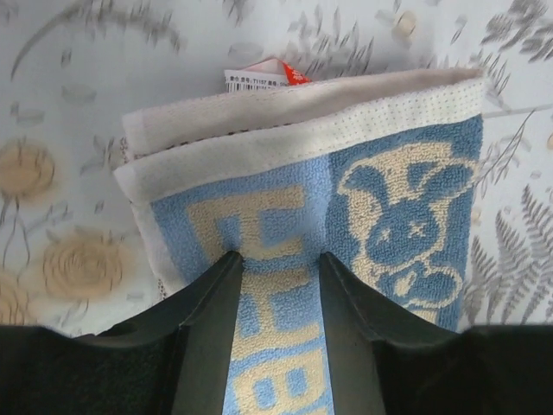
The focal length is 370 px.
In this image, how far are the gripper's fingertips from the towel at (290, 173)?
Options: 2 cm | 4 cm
4 cm
